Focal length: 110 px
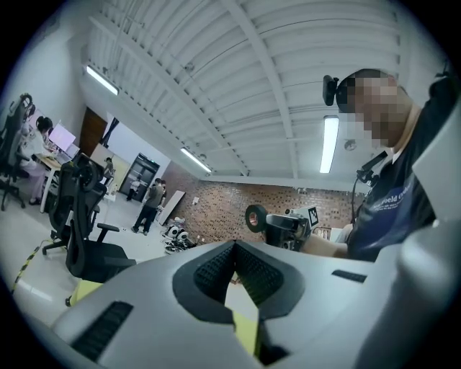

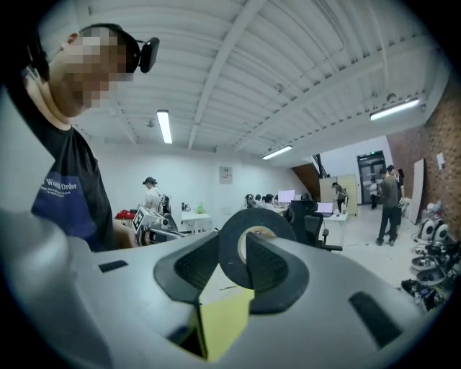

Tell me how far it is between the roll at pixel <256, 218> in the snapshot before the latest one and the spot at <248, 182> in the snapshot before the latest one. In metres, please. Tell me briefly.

Roughly 3.13 m.

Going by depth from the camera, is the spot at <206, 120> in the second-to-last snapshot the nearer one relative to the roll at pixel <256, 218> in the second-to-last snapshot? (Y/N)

N

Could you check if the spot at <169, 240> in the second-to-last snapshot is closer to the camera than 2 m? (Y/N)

N

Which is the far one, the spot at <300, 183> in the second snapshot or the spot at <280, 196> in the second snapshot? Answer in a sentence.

The spot at <300, 183> in the second snapshot is the more distant one.

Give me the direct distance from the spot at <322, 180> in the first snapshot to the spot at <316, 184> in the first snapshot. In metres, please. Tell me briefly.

Around 0.18 m, point to point.

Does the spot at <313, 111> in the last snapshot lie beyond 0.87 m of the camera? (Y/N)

Y

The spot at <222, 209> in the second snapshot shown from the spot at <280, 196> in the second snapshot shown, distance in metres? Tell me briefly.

Somewhere around 1.93 m.

